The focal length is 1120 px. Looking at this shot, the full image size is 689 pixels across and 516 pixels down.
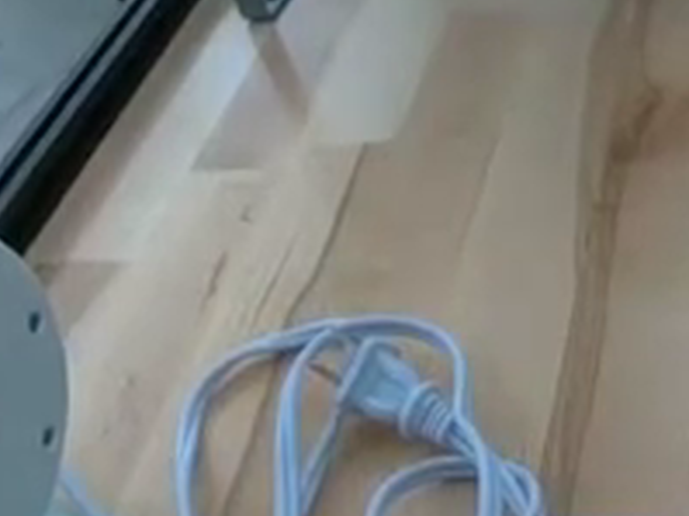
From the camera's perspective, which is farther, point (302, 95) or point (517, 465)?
point (302, 95)

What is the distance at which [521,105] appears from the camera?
0.461m

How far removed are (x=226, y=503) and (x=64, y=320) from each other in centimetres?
12.6

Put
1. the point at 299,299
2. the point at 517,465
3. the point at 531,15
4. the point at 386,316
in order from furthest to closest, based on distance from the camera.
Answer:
the point at 531,15 → the point at 299,299 → the point at 386,316 → the point at 517,465

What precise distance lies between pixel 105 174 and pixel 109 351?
115 millimetres

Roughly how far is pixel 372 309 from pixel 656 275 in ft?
0.322

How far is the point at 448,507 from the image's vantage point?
31.5 centimetres

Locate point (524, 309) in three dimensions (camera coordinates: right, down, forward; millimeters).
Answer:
(60, 17, 370)

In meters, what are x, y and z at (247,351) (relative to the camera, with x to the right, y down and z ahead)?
(-0.031, 0.032, 0.386)

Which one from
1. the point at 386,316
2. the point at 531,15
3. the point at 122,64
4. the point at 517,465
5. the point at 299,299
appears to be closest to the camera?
the point at 517,465

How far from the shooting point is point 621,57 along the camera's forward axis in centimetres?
46.7

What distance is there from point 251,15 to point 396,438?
293mm

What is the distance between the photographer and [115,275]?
0.452 metres

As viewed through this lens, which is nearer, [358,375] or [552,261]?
[358,375]

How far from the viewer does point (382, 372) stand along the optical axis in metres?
0.340

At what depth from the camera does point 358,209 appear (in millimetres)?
439

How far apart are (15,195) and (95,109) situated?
0.220ft

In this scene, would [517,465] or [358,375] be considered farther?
[358,375]

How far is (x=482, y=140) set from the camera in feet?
1.474

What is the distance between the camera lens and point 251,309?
1.351 ft

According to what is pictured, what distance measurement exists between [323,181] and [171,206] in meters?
0.063

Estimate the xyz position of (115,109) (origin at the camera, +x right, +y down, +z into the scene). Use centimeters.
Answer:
(-9.9, -6.5, 54.4)

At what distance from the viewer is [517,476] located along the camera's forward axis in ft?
0.985
